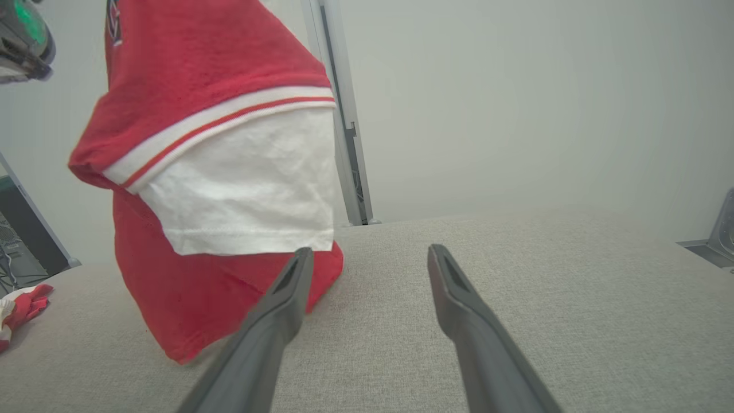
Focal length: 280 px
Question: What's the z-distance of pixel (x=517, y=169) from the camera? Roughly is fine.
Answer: 677 millimetres

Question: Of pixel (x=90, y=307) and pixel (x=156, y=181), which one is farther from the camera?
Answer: pixel (x=90, y=307)

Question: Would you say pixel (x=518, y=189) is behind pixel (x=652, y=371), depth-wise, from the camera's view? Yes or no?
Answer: yes

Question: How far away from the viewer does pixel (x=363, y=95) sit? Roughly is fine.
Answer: 637 millimetres

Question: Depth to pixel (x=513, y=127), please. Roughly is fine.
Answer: 634 millimetres

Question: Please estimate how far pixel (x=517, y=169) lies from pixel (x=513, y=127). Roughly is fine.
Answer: 102 millimetres

